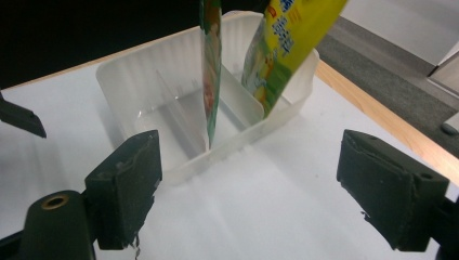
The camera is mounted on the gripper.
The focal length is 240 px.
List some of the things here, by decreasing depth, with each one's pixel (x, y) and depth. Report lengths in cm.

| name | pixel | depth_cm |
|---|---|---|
| white plastic basket | [156, 86] | 32.2 |
| yellow snack bag | [289, 30] | 23.3 |
| green snack bag | [215, 66] | 18.8 |

